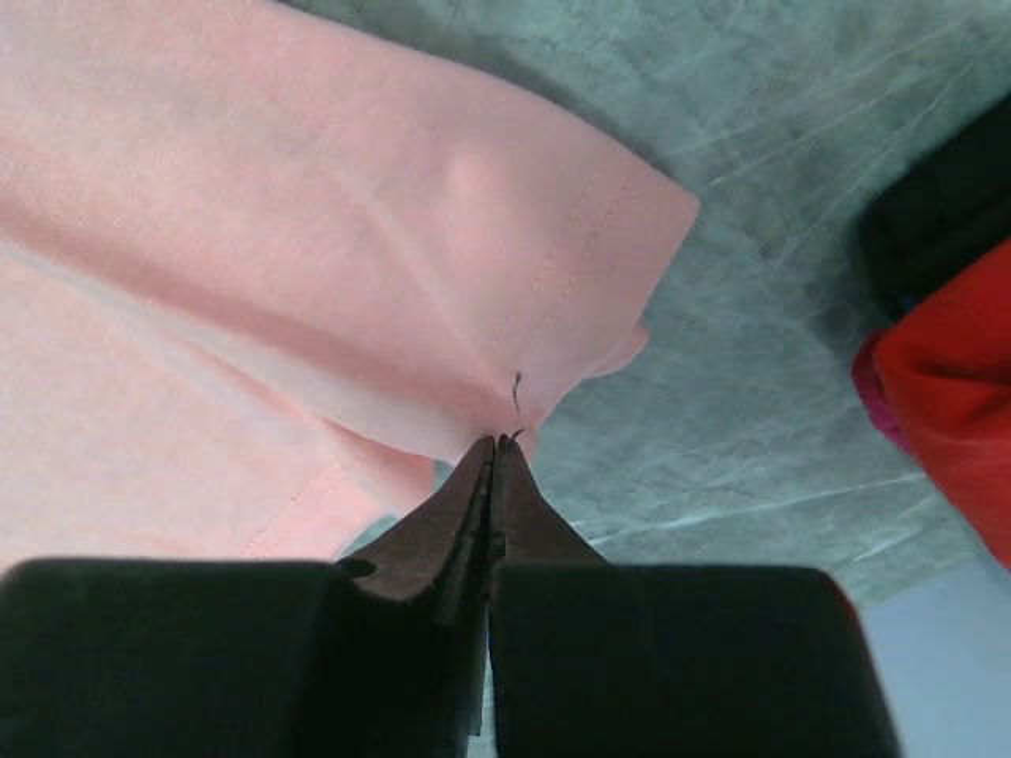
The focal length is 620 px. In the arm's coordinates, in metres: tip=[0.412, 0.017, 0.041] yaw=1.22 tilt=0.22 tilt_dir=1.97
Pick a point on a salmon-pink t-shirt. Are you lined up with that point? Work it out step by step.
Salmon-pink t-shirt: pixel (269, 207)
Where the gripper would land: (491, 425)
Offset right in the image: about -0.040 m
Offset up in the image: about 0.059 m
Image right, in the arm's axes = (cos(yaw), sin(yaw)) = (cos(1.22), sin(1.22)) = (0.344, 0.939)
Image up, in the arm's axes = (-sin(yaw), cos(yaw)) = (-0.939, 0.344)
Move = offset right * image right + offset up * image up = -0.040 * (0.344, 0.939) + 0.059 * (-0.939, 0.344) = (-0.069, -0.017) m
Target = tip + move = (0.412, 0.017) + (-0.069, -0.017) = (0.343, 0.000) m
Length of the move = sqrt((-0.069)^2 + (-0.017)^2) = 0.071 m
Lined up (within 0.02 m)? 0.071 >= 0.02, so no
